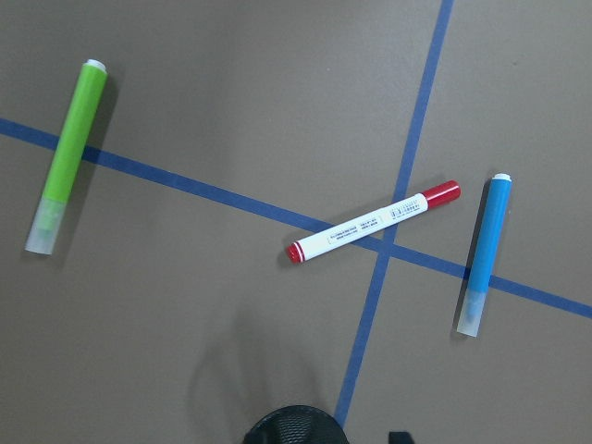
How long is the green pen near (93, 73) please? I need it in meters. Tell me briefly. I'd put the green pen near (93, 73) at 0.132 meters.
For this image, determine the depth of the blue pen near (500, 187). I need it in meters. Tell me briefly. Roughly 0.346 meters from the viewpoint.
